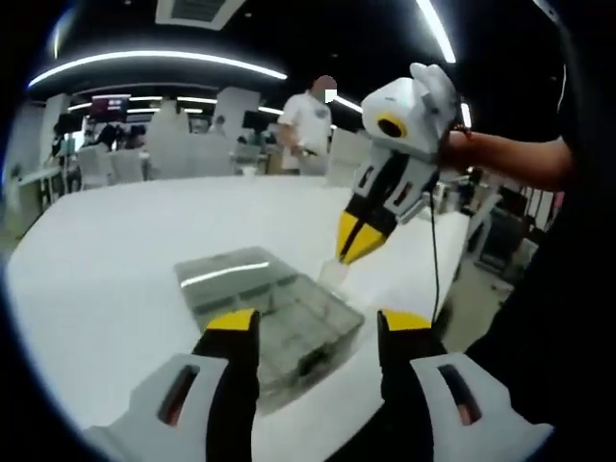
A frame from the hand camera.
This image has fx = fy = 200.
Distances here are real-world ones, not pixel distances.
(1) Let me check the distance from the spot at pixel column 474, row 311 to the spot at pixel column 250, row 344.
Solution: 2083mm
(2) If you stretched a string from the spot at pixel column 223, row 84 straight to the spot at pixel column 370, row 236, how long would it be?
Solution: 5228mm
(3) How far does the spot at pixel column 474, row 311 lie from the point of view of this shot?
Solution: 1336mm
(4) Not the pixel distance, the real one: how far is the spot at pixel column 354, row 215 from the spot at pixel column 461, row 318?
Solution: 1785mm
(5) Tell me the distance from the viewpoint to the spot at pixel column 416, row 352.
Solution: 63mm
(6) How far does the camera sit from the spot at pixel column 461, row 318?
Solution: 1267mm
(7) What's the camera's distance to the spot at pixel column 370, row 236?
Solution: 186mm
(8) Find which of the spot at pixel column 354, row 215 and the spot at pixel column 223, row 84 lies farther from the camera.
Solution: the spot at pixel column 223, row 84
